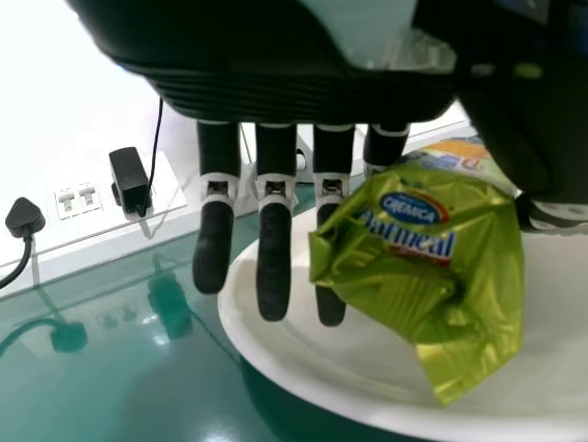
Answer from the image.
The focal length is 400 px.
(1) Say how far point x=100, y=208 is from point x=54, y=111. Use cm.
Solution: My estimate is 15.2 cm.
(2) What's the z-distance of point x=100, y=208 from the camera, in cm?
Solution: 38.5 cm.
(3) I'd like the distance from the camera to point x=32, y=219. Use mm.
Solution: It's roughly 341 mm from the lens.
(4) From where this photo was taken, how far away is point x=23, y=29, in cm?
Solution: About 38.9 cm.
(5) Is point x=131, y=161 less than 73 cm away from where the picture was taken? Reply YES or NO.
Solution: YES.
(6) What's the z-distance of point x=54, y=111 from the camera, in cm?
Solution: Somewhere near 41.9 cm.
